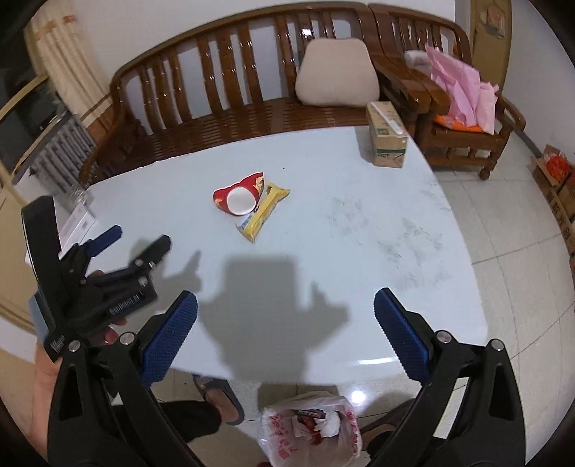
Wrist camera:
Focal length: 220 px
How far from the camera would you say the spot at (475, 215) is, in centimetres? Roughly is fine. 83 cm
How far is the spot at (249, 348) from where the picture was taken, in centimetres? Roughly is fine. 25 cm
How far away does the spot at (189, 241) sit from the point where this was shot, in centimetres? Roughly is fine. 35 cm
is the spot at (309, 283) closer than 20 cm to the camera no
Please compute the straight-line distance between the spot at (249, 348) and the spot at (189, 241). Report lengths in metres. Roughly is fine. 0.21 m
